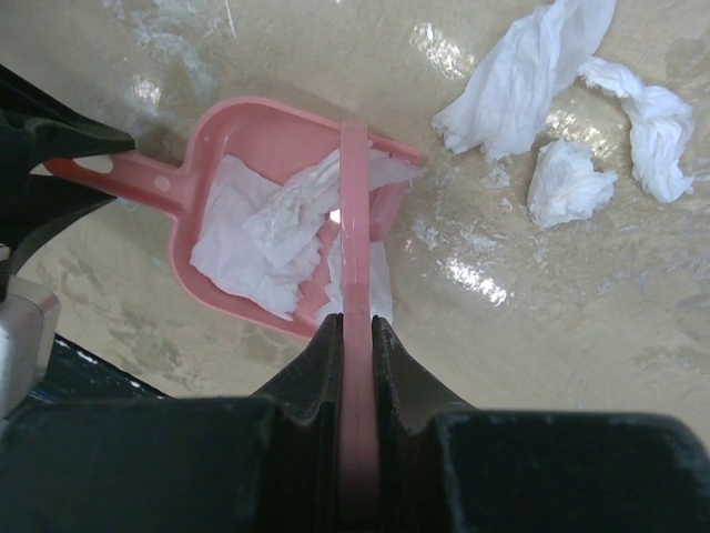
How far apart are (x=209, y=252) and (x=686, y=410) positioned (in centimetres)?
33.3

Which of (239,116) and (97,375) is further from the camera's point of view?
(97,375)

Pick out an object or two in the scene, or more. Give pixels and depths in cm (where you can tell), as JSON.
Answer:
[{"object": "pink blade", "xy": [353, 222]}, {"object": "worktop", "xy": [576, 323], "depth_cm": 27.9}]

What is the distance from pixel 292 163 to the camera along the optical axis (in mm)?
269

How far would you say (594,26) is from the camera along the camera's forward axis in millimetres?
215

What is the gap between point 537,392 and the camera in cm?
30.1

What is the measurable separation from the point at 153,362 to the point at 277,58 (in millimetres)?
249

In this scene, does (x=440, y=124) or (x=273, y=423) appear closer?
(x=273, y=423)

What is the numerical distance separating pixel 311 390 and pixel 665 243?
10.00 inches

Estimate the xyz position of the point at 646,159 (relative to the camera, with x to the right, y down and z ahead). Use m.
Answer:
(0.148, -0.060, 0.227)

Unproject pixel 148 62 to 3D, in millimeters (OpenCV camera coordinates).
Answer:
(-132, -129, 265)

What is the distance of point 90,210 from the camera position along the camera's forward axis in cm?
24.0

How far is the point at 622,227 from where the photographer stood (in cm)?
25.3

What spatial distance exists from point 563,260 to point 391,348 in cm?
19.4

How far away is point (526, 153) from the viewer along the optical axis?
0.814 ft

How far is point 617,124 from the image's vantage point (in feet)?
0.772

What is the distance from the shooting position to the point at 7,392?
0.427 feet

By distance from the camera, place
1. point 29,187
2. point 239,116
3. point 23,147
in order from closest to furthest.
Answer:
point 23,147 → point 29,187 → point 239,116
